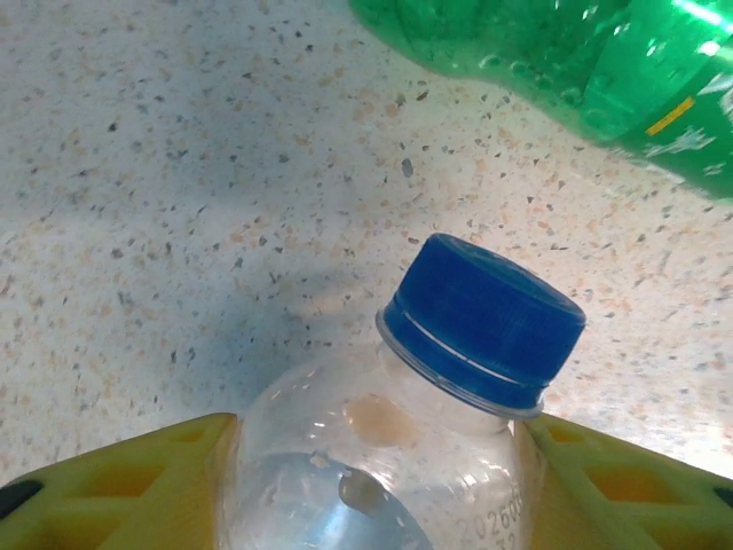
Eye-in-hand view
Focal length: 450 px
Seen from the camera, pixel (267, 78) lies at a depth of 13.3 centimetres.
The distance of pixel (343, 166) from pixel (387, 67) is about 3.2 centimetres.
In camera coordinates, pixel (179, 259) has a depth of 14.5 centimetres.
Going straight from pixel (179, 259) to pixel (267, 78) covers 6.4 centimetres.
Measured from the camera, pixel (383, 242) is 14.1 centimetres away.
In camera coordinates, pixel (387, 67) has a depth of 13.0 centimetres.
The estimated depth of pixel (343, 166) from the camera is 13.7 centimetres.
